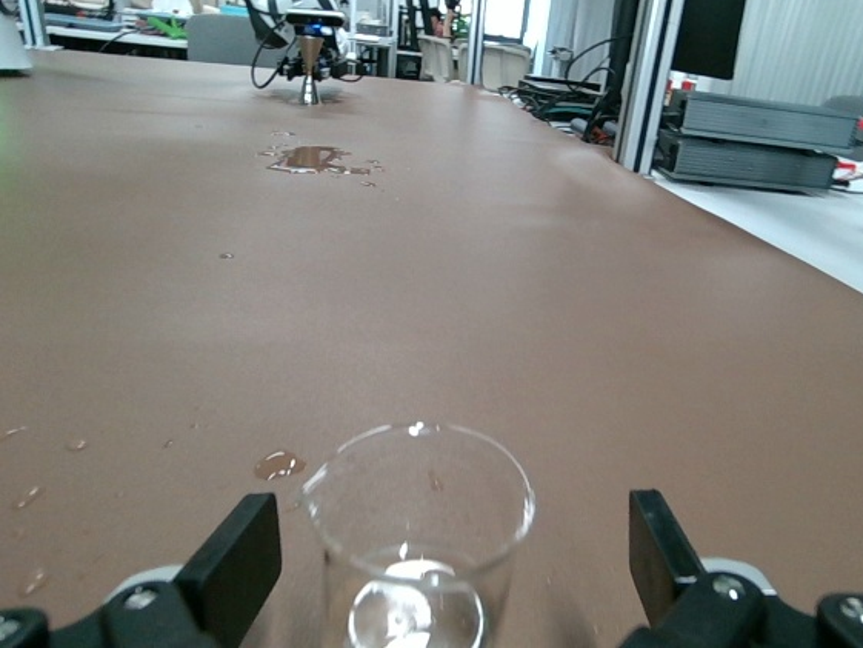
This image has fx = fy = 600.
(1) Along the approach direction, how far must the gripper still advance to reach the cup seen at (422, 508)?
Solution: About 1.7in.
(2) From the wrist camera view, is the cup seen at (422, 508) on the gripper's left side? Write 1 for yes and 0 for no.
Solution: 1
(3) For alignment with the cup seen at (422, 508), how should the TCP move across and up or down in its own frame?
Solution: 0.6in left, then 1.0in down.
